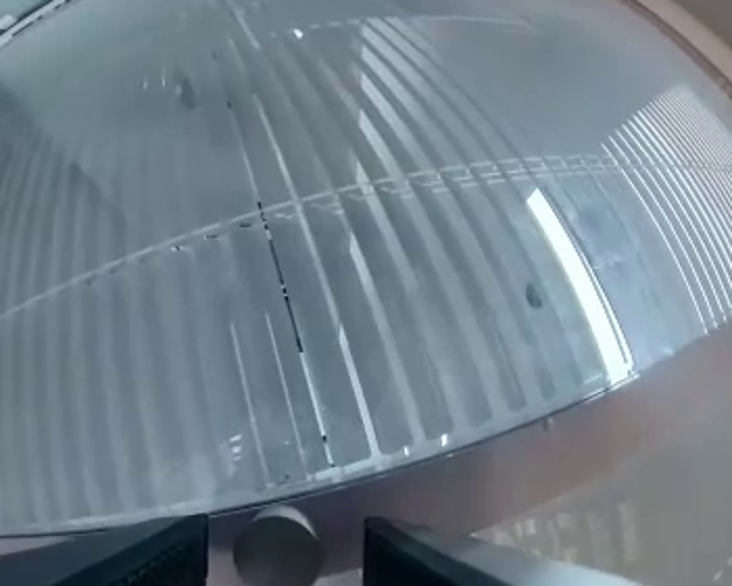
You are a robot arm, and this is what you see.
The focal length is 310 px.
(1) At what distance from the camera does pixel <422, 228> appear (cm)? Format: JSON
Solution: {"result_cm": 17.6}
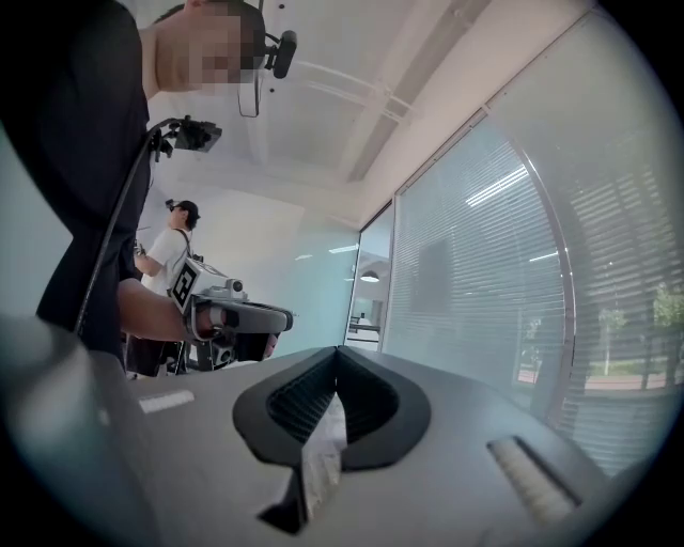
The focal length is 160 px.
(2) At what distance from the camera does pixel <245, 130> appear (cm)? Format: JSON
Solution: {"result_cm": 156.5}
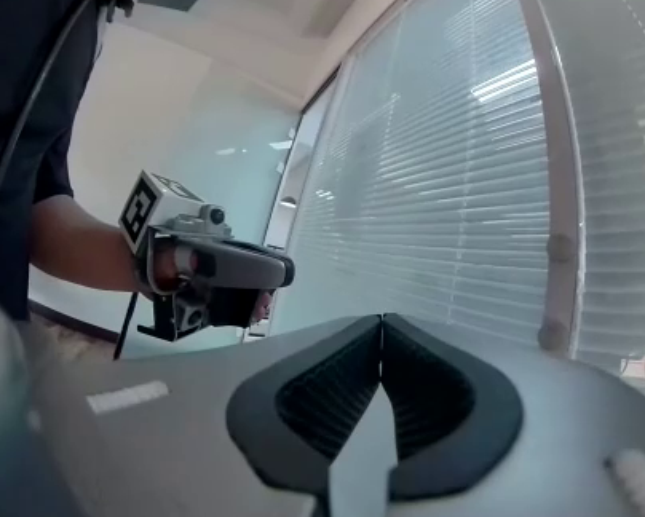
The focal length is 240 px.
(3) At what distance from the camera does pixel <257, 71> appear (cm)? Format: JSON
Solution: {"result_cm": 166.1}
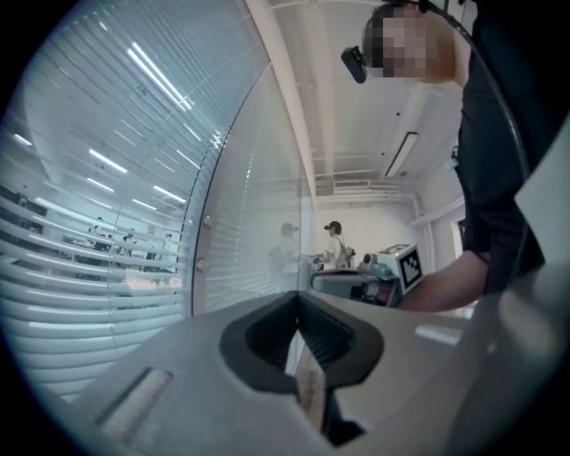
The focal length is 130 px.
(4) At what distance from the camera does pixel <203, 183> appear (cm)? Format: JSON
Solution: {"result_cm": 29.5}
